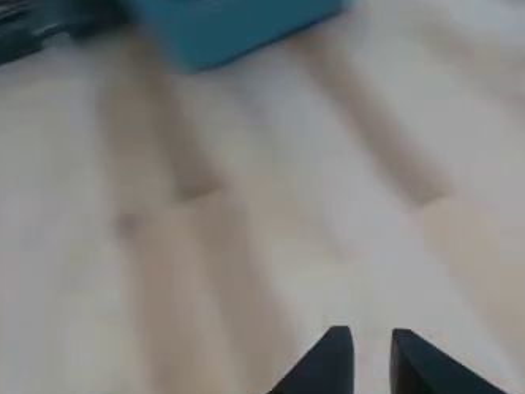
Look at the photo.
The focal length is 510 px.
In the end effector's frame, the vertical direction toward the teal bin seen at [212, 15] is up.
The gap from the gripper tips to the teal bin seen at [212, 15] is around 37.5 centimetres.
